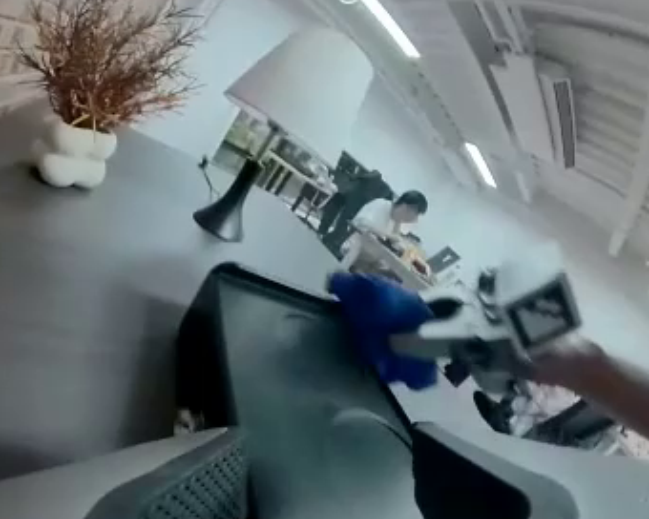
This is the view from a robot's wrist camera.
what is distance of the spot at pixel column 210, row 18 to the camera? 2.50m
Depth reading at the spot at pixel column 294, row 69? 0.36m
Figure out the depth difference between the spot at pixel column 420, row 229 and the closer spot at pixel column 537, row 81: 3.06m
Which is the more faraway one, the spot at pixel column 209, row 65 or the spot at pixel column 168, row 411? the spot at pixel column 209, row 65
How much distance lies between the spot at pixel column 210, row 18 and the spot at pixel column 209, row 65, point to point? 0.53m
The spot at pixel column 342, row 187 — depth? 2.48m
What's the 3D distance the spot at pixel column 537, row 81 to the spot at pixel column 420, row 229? 3.24m
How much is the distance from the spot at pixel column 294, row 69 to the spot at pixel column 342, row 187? 2.16m
